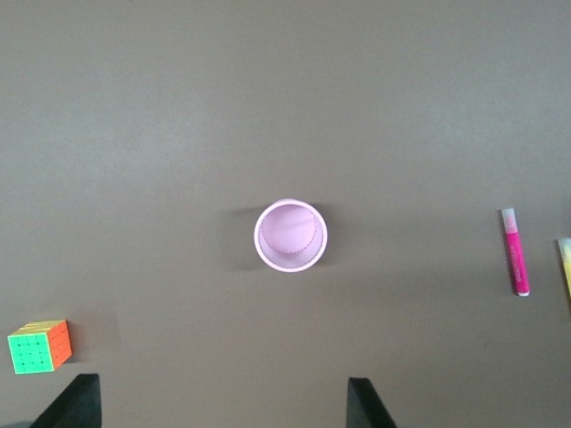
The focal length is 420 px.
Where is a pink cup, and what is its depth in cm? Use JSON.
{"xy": [292, 229], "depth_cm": 61.0}
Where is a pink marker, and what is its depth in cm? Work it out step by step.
Position in the image: (520, 275)
Edges: (508, 208), (523, 295)
Apparent size = √((523 − 508)² + (295 − 208)²) = 88 px
Actual size ≈ 13.1 cm
Depth = focal length × actual size / apparent size = 420 × 13.1 / 88 = 62.5 cm
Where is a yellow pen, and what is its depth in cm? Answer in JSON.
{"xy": [566, 243], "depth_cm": 59.6}
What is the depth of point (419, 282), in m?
0.621
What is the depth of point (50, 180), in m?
0.623
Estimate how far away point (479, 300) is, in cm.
62.1
